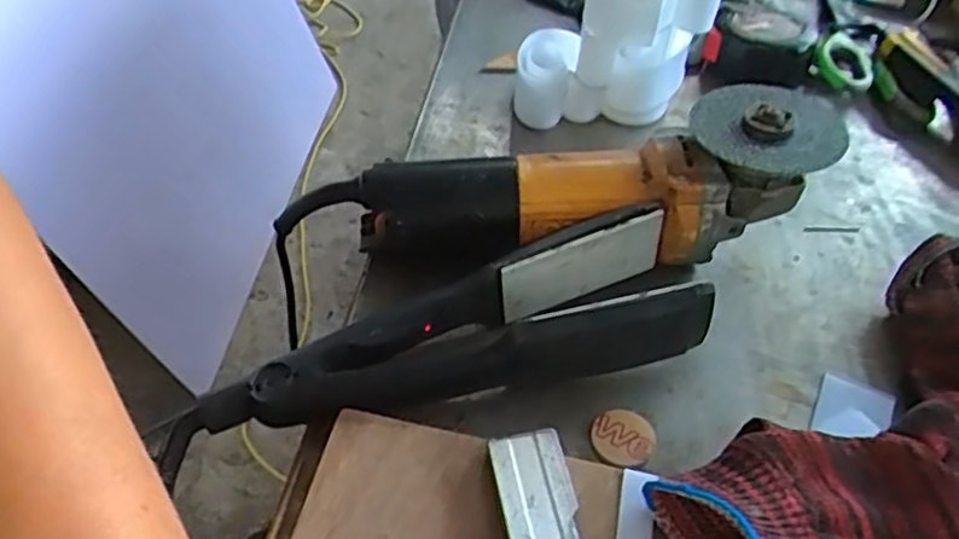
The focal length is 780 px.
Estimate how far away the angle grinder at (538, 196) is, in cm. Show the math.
Edge pixels: (278, 235), (838, 113)
Physical span ≈ 35.1 cm
Apparent span = sqrt((838 - 278)^2 + (235 - 113)^2) = 573 px
Distance = focal length * physical span / apparent span = 780 * 35.1 / 573 = 47.8 cm
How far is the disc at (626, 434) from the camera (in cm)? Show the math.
Edge pixels: (589, 438), (656, 438)
Physical span ≈ 3.6 cm
Apparent span = 656 - 589 = 67 px
Distance = focal length * physical span / apparent span = 780 * 3.6 / 67 = 41.9 cm
